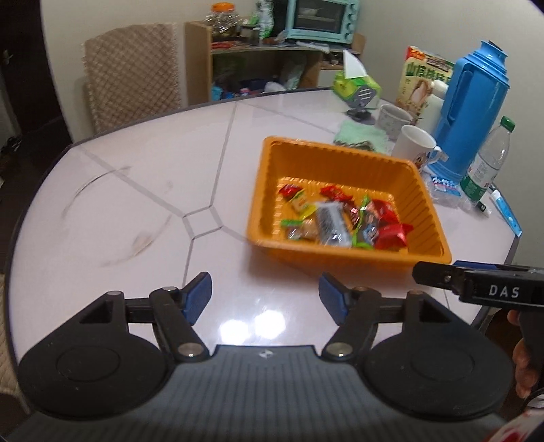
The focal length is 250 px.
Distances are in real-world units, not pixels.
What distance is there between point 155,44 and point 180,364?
3.906 ft

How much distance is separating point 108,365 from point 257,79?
1480 millimetres

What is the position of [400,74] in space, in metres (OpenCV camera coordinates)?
(0.688, -0.722, 1.019)

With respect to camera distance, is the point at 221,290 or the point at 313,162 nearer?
the point at 221,290

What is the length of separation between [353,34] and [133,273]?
1534 millimetres

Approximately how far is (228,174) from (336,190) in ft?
0.604

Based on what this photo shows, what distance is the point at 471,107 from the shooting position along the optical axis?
0.362 metres

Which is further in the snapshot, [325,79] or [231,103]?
[325,79]

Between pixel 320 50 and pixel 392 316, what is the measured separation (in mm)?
1285

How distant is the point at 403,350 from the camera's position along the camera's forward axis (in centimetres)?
5.3

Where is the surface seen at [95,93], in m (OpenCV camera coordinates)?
(-0.744, -0.533, 0.828)

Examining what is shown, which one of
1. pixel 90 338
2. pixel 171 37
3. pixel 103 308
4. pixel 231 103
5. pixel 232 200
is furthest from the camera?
pixel 171 37

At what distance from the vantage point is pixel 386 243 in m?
0.334

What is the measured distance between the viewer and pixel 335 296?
10.8cm

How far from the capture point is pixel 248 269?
31.9cm

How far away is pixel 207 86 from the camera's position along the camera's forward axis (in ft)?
3.148

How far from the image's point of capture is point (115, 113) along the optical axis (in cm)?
94.6

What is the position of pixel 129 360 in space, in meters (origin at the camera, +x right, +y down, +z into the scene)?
(-0.035, 0.037, 0.050)

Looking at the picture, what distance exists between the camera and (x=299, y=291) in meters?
0.303

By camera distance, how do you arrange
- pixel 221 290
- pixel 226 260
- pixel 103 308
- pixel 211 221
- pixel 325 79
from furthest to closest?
1. pixel 325 79
2. pixel 211 221
3. pixel 226 260
4. pixel 221 290
5. pixel 103 308

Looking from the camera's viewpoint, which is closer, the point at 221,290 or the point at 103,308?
the point at 103,308

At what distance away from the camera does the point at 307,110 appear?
62.8 cm

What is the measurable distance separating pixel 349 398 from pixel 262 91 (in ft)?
4.490
